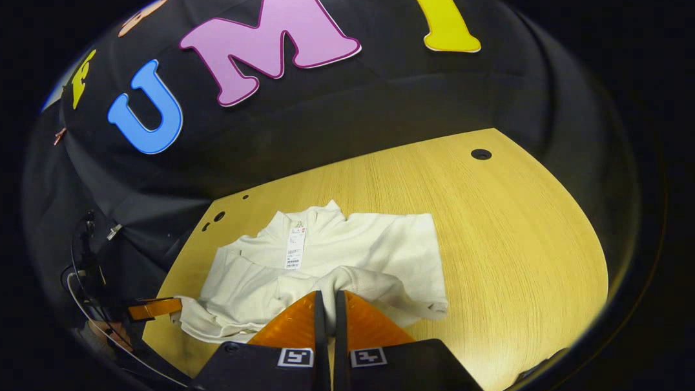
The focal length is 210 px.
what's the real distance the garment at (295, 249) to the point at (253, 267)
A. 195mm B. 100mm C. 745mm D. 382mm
B
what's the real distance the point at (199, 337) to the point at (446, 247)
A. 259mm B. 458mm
B
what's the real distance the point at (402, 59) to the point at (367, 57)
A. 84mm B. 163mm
A
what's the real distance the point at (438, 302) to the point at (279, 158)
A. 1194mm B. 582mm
B
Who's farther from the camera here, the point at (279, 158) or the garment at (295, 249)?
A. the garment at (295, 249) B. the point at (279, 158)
B
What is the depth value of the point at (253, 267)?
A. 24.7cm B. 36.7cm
B
